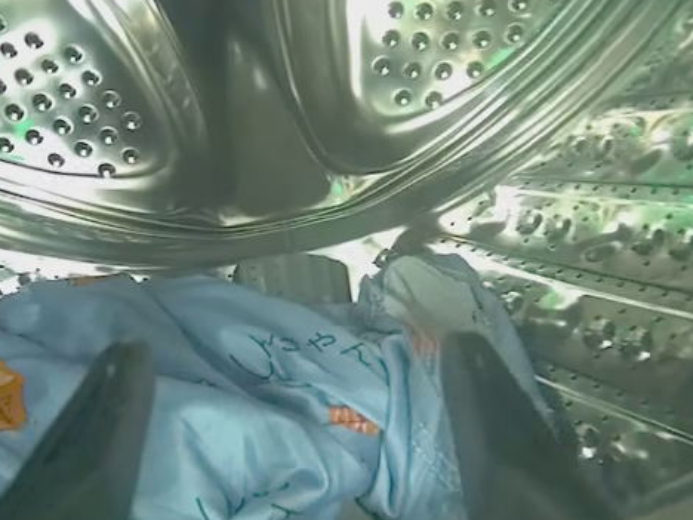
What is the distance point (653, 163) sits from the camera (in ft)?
0.949

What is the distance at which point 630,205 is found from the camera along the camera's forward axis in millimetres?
293

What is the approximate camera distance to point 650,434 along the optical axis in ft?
0.810

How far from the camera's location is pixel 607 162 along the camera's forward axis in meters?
0.310

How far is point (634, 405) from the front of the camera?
0.258 m

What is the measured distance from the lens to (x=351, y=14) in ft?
1.079

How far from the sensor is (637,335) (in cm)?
27.0

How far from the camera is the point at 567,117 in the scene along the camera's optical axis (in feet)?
1.099

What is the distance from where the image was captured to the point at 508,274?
1.089 feet

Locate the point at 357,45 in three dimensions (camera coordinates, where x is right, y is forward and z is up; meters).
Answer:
(0.005, 0.338, 0.101)
